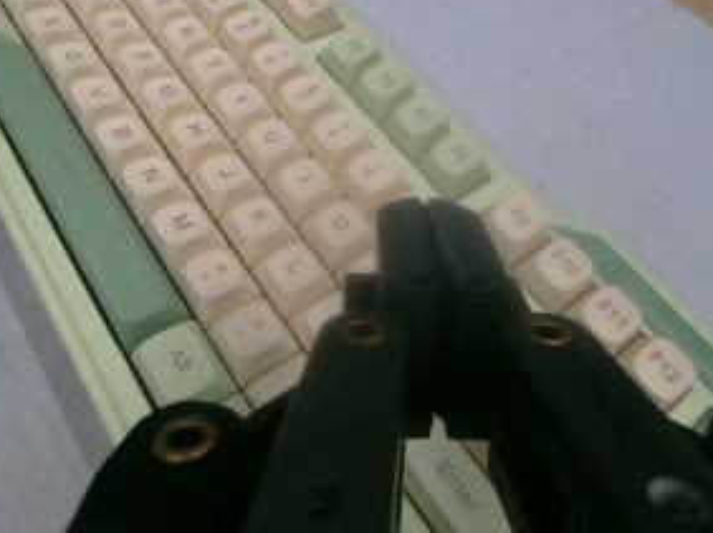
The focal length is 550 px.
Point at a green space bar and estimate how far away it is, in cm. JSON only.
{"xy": [142, 306], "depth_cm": 13.8}
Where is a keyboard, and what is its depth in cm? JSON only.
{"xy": [198, 122], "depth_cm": 17.2}
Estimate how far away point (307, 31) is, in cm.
20.5
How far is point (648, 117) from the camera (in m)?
0.271
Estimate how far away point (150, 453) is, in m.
0.056
